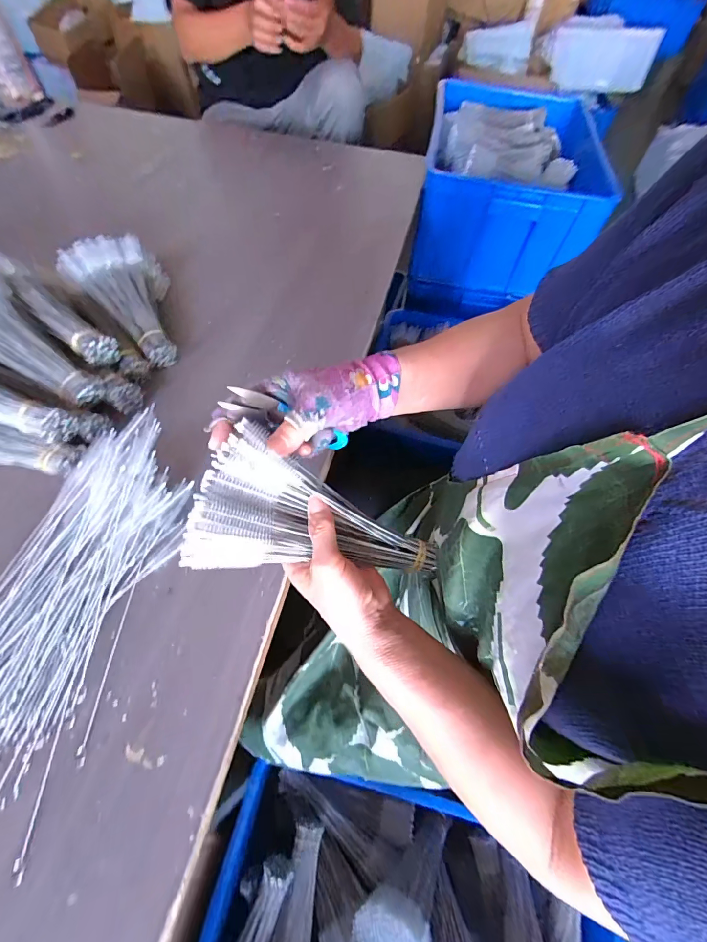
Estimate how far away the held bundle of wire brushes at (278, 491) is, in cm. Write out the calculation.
Opposite edges: (180, 549), (434, 551)
Real size: about 21.8 cm
Size in the image = sqrt((434 - 180)^2 + (551 - 549)^2) = 254 px
Focal length: about 380 px
Distance = focal length * real size / size in the image = 380 * 21.8 / 254 = 32.6 cm
